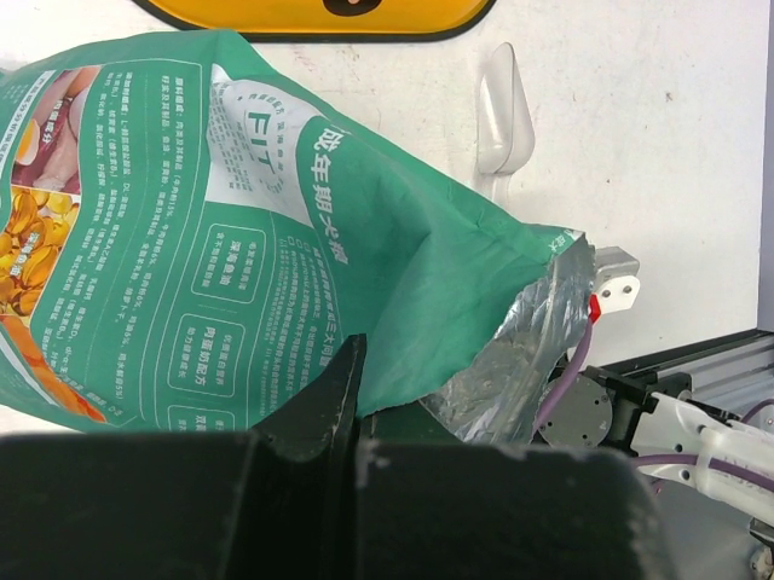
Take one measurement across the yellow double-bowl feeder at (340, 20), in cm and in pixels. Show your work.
True span ~ 28.5 cm
Endpoints: (163, 20), (479, 20)
Span in the image = 479 - 163 = 316 px
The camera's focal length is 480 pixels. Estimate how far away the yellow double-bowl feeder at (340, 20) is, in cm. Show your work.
Depth = focal length * true span / span in the image = 480 * 28.5 / 316 = 43.3 cm
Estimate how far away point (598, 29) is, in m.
0.517
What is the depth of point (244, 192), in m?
0.163
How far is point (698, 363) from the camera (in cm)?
64.5
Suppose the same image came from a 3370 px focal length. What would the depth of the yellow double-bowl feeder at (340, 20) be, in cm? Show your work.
Depth = focal length * true span / span in the image = 3370 * 28.5 / 316 = 303.9 cm
